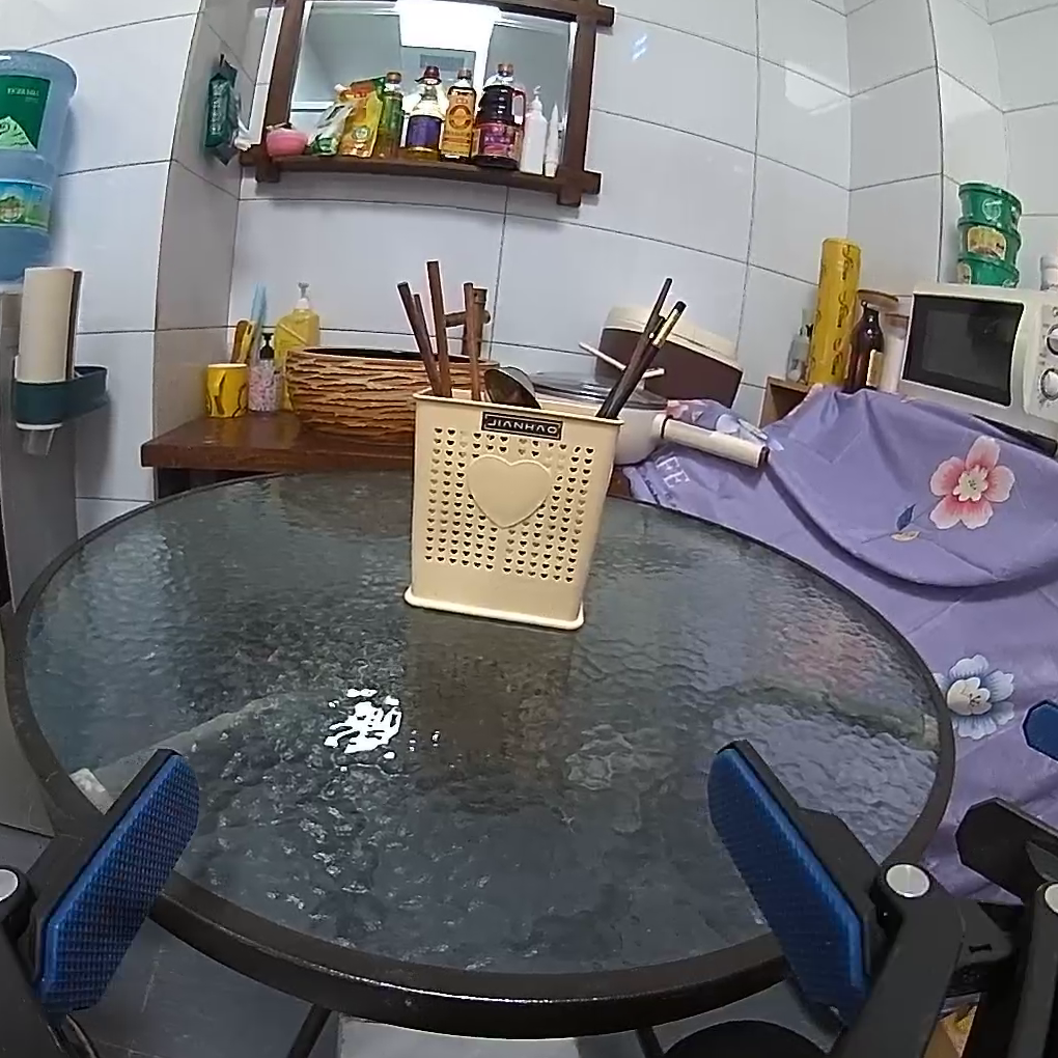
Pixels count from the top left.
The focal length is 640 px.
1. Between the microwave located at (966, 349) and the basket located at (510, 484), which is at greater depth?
microwave
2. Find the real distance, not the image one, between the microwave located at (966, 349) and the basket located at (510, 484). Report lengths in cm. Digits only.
102.4
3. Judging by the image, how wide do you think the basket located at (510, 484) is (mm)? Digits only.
130
